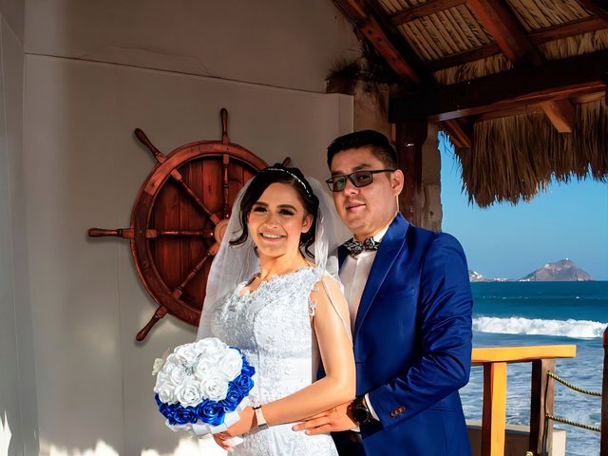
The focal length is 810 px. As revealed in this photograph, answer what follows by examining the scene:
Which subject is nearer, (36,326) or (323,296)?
(323,296)

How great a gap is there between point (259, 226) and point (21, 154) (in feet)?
6.18

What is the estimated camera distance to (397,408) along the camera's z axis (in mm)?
1992

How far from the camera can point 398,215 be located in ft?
7.48

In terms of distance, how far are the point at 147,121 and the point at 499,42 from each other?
1876 millimetres

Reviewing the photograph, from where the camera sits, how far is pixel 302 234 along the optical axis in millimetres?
2242

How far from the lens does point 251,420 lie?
76.9 inches

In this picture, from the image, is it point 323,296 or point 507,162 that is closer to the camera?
point 323,296

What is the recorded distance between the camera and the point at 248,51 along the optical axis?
4.49m

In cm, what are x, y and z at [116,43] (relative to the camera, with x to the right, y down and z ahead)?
(-93, -92, 402)

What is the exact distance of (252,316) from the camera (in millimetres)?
2117

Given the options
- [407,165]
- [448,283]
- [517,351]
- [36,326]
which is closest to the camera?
[448,283]

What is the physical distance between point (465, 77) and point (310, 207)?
2.77 meters

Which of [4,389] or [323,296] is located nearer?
[323,296]

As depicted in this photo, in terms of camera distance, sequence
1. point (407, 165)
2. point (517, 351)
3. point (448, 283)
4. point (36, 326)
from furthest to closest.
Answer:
point (407, 165)
point (36, 326)
point (517, 351)
point (448, 283)

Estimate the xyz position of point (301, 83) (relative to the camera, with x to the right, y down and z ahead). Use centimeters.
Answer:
(-1, -84, 469)

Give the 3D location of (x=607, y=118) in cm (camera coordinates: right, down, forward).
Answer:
(190, -69, 505)

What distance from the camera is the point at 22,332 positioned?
3.43 m

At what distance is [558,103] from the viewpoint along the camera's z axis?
4.78 m

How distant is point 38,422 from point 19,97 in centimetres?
149

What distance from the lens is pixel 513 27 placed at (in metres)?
4.18

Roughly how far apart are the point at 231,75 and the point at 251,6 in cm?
44

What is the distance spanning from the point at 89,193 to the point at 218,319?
1.91 m
